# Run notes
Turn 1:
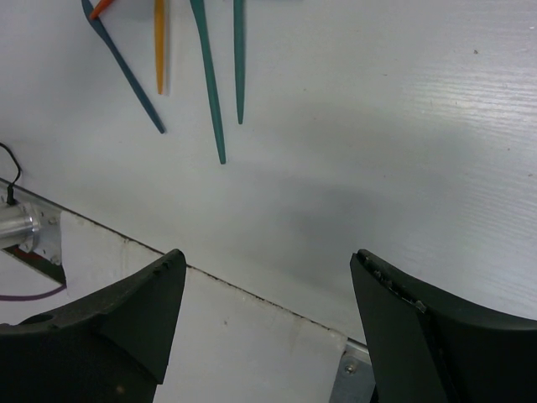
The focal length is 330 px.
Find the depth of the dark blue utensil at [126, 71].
The camera sees the dark blue utensil at [126, 71] at a depth of 34.4 cm.
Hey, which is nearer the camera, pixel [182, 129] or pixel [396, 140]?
Comparing pixel [182, 129] with pixel [396, 140], the nearer to the camera is pixel [396, 140].
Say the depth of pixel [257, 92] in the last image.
Looking through the camera, pixel [257, 92] in the last image is about 28.2 cm away.
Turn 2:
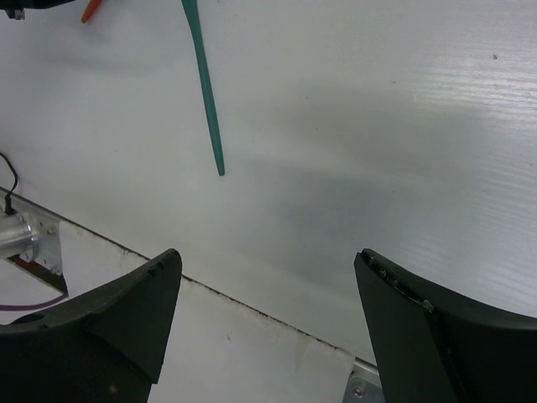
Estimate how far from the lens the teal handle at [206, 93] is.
The camera is separated from the teal handle at [206, 93] by 28.1 cm.
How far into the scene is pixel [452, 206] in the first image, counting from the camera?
Pixel [452, 206] in the first image has a depth from the camera of 22.9 cm.
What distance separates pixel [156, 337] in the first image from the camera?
Pixel [156, 337] in the first image has a depth from the camera of 11.0 cm.
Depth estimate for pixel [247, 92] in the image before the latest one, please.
Looking through the camera, pixel [247, 92] in the image before the latest one is about 28.6 cm away.
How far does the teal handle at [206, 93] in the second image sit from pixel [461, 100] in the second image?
Pixel [461, 100] in the second image and the teal handle at [206, 93] in the second image are 19.3 cm apart.
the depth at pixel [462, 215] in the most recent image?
The z-distance from the camera to pixel [462, 215] in the most recent image is 21.1 cm.
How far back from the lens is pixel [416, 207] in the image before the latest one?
The range from the camera to pixel [416, 207] in the image before the latest one is 24.0 cm.
